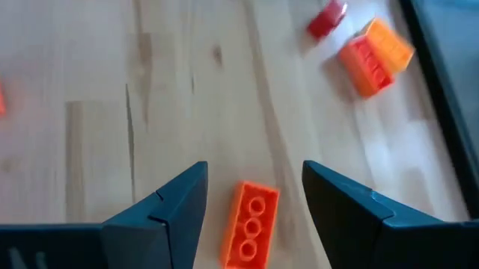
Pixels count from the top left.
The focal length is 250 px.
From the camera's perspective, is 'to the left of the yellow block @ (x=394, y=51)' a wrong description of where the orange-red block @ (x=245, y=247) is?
No.
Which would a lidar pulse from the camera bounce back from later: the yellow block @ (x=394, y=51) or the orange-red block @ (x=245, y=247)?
The yellow block.
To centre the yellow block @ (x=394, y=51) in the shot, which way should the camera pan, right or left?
Right.
